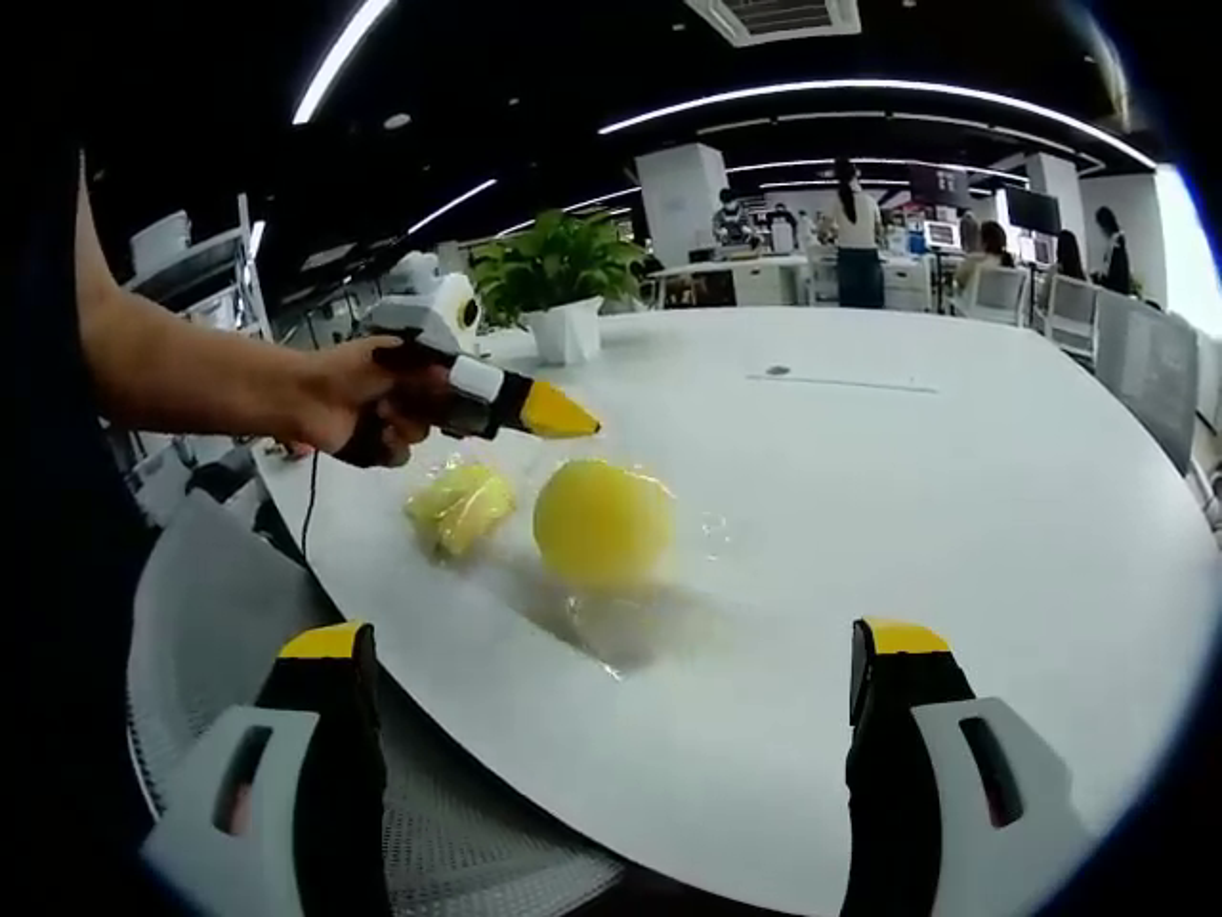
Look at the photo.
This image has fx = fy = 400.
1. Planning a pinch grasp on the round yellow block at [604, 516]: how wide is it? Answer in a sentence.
The width across the round yellow block at [604, 516] works out to 8.7 centimetres.
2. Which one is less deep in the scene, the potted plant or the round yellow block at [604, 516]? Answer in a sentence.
Measured from the camera, the closer of the potted plant and the round yellow block at [604, 516] is the round yellow block.
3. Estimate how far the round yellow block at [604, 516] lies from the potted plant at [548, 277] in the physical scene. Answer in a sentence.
distance from the potted plant at [548, 277] to the round yellow block at [604, 516] is roughly 57.5 centimetres
